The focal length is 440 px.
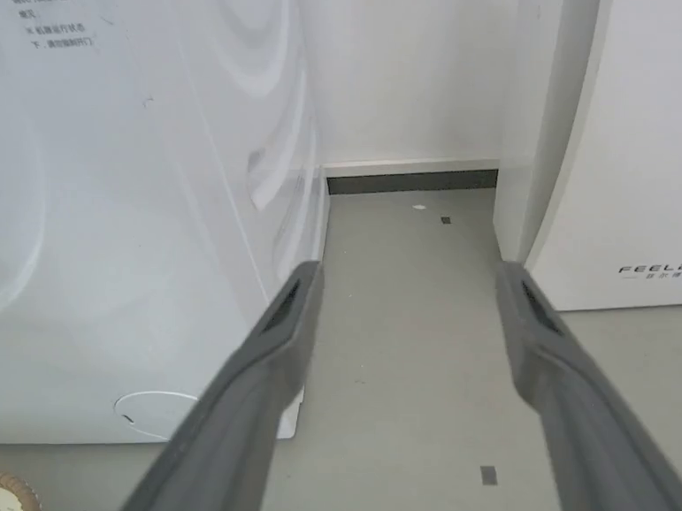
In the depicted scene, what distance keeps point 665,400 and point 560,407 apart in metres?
0.578

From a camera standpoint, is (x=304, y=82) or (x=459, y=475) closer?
(x=459, y=475)

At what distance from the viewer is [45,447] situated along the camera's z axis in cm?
56.2

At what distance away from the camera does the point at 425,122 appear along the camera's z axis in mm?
778

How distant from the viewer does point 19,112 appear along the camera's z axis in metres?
0.268

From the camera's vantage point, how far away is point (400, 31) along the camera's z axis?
67.6 cm

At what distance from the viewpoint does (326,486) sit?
49.0 centimetres

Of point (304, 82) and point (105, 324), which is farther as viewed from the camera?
point (304, 82)

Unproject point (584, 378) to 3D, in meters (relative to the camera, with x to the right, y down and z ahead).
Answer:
(0.044, 0.022, 0.074)

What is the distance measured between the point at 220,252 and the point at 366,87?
0.532m

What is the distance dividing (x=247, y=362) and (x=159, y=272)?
0.868ft

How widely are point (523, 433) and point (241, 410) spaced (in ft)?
1.697

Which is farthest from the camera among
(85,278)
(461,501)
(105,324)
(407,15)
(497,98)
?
(497,98)

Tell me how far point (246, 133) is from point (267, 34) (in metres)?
0.160

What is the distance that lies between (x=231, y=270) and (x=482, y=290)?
451 mm

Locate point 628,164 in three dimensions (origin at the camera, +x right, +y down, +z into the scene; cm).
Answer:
(29.1, -9.3, 40.6)

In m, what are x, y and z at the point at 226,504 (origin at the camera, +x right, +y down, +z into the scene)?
(-0.016, 0.034, 0.062)

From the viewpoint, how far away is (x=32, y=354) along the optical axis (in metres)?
0.406

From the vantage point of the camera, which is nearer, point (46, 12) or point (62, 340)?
point (46, 12)

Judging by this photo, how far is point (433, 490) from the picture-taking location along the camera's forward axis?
46.8 centimetres

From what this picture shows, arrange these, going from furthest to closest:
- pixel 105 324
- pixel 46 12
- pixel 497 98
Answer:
pixel 497 98, pixel 105 324, pixel 46 12

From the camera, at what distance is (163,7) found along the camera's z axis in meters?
0.245

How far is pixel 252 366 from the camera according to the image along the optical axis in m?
0.083
